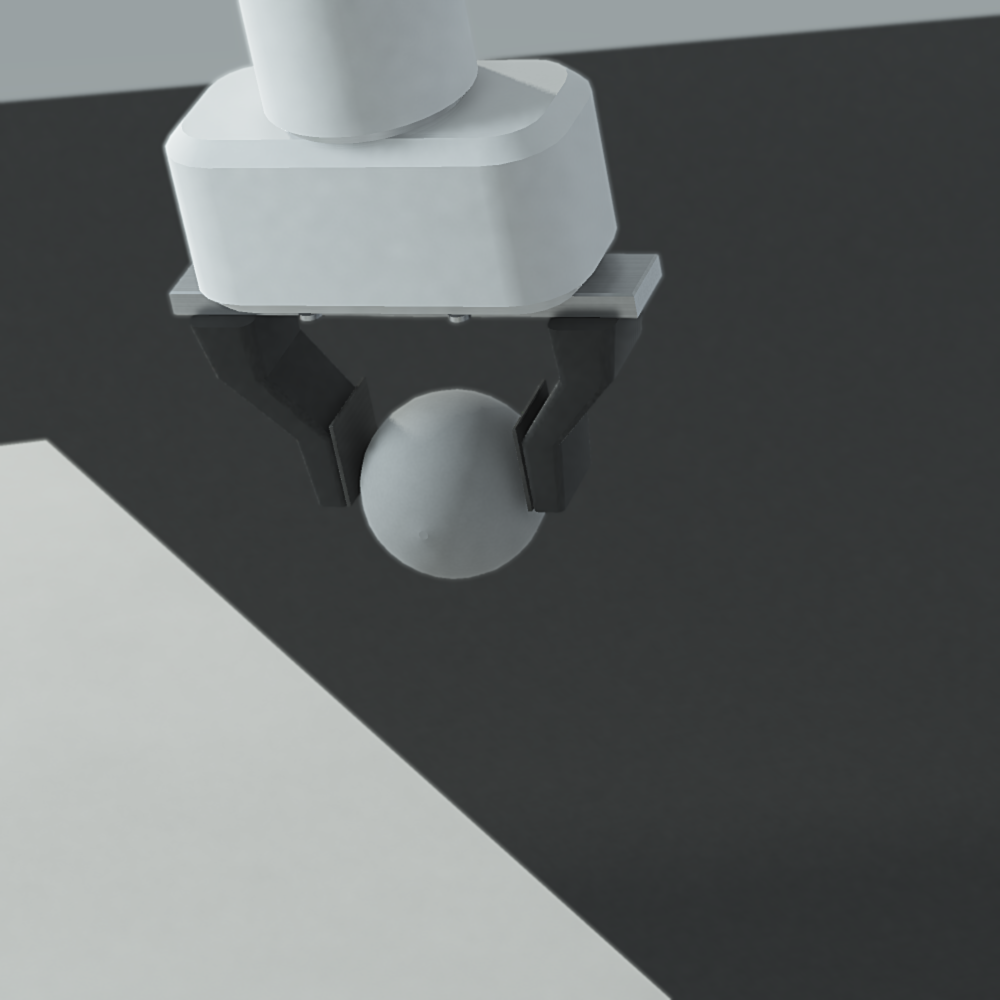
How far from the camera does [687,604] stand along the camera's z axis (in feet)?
13.074

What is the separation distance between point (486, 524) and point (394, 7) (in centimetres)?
12.3

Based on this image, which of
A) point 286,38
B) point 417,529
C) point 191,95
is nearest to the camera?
point 286,38

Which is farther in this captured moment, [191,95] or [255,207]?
[191,95]

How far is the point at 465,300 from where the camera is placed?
866mm

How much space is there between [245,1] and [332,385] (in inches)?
4.15

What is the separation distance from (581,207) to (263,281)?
2.76 inches

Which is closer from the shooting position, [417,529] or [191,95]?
[417,529]

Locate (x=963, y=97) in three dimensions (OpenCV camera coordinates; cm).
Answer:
(65.5, -56.9, 592.7)

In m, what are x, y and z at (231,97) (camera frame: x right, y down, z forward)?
(-0.057, -0.085, 0.887)

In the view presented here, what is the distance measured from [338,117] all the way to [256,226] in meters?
0.035

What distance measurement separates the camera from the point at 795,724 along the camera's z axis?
3706 millimetres

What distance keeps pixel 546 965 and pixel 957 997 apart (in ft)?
6.942

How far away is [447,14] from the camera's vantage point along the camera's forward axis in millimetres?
851

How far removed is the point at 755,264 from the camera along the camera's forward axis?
200.67 inches

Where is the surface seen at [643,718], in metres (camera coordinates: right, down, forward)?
(0.127, 0.193, 3.712)

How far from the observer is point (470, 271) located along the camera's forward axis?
862 millimetres

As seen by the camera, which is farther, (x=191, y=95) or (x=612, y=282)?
(x=191, y=95)

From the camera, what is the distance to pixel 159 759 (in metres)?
1.249

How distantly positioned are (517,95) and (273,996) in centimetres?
32.5

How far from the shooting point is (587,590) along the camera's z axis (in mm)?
4015

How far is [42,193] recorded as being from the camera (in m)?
5.342

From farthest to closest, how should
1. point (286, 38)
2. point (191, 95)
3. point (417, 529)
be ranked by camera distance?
point (191, 95)
point (417, 529)
point (286, 38)
